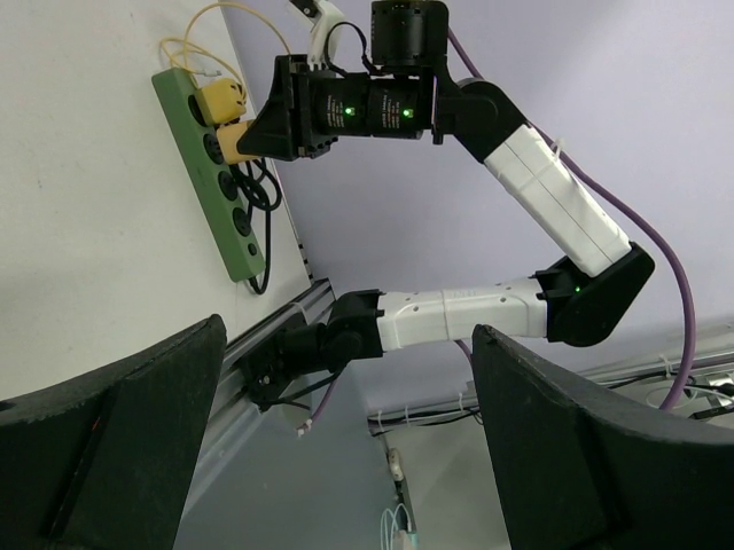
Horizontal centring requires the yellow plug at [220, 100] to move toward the right.
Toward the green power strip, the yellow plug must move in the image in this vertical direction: down.
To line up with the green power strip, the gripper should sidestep left.
